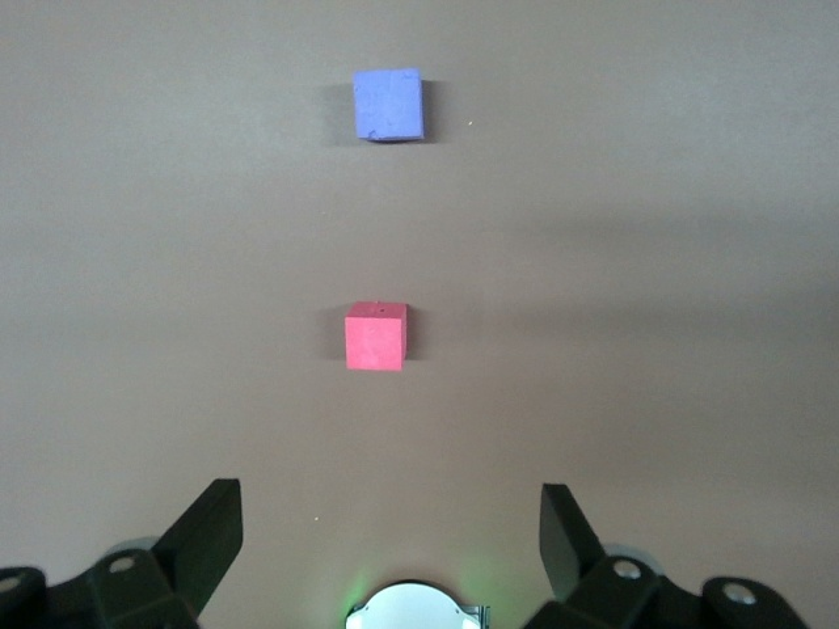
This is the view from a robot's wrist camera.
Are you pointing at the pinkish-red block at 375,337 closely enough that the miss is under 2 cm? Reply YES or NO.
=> NO
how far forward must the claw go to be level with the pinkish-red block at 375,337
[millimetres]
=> 376
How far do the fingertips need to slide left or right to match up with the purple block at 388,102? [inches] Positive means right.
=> -0.9
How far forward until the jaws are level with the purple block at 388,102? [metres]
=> 0.327
